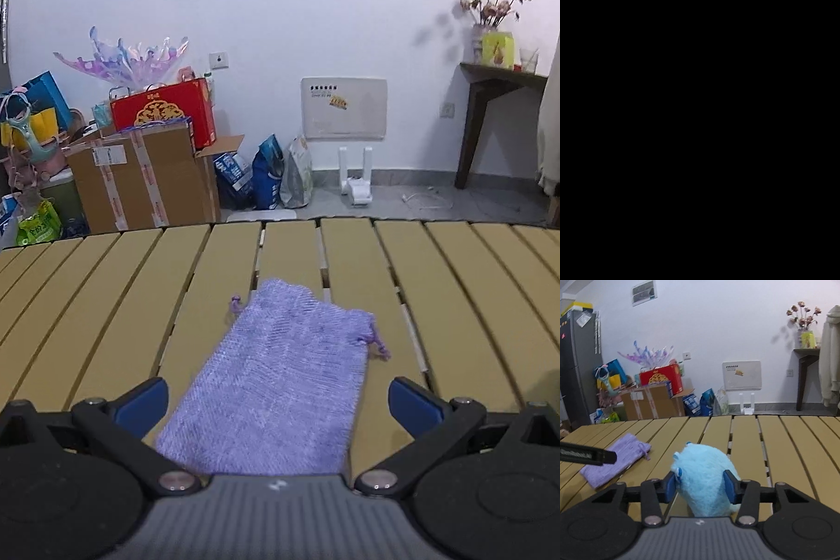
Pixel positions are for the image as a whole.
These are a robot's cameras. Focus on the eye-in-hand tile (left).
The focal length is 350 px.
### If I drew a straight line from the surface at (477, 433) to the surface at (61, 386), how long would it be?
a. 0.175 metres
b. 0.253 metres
b

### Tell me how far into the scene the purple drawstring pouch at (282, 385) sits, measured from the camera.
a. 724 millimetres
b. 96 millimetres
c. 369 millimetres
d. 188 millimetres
d

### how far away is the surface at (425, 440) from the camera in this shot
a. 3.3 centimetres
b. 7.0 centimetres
b

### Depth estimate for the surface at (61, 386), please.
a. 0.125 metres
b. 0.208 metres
b

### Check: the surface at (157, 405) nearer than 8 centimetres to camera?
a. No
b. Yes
a

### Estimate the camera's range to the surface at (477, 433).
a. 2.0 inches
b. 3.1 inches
b

